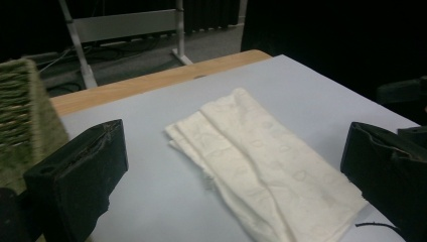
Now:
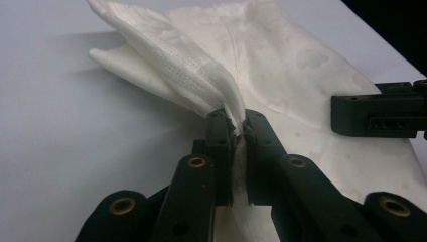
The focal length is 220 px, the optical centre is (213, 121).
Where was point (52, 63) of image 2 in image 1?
[163, 139]
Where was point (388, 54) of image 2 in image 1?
[346, 93]
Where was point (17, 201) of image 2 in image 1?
[168, 190]
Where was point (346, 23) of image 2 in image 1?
[314, 80]
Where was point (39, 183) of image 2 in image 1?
[173, 184]
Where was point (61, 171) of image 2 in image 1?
[179, 179]
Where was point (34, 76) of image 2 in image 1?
[158, 146]
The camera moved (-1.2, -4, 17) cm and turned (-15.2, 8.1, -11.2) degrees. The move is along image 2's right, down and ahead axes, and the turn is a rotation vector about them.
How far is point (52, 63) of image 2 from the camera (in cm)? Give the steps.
Same point in image 1: (163, 139)
Lens distortion: small
With the camera's turn undone = (163, 139) rotated by (15.2, -8.1, 11.2) degrees = (131, 66)
Parallax in x = 131 − 52 = 79 px
Pixels from centre = 131 − 213 = -82 px
Depth = (focal length × move right − pixels from centre × move ahead) ÷ parallax = (220 × (-1.2) − (-82) × 17) ÷ 79 = (-264 − (-1394)) ÷ 79 = 1130 ÷ 79 = 14.3 cm
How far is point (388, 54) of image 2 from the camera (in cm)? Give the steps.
Same point in image 1: (346, 93)
Lens distortion: small
With the camera's turn undone = (346, 93) rotated by (15.2, -8.1, 11.2) degrees = (321, 59)
Parallax in x = 321 − 388 = -67 px
Pixels from centre = 321 − 213 = 108 px
Depth = (focal length × move right − pixels from centre × move ahead) ÷ parallax = (220 × (-1.2) − 108 × 17) ÷ (-67) = (-264 − 1836) ÷ (-67) = -2100 ÷ (-67) = 31.3 cm
